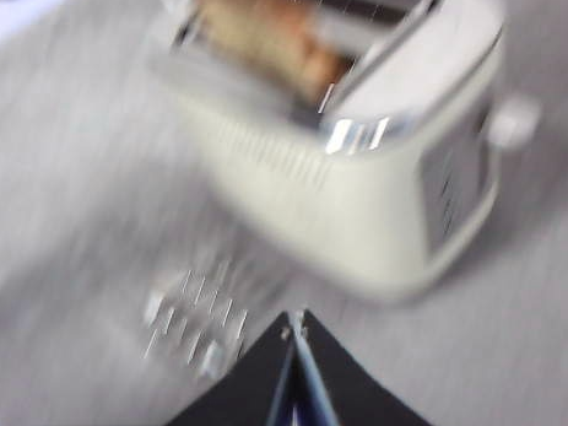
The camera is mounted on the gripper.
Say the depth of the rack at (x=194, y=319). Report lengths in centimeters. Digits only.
47.1
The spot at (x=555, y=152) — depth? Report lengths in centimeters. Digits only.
47.9
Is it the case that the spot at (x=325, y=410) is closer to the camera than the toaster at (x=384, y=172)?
Yep
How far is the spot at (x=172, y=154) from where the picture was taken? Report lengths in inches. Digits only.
24.3
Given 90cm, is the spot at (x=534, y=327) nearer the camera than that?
Yep
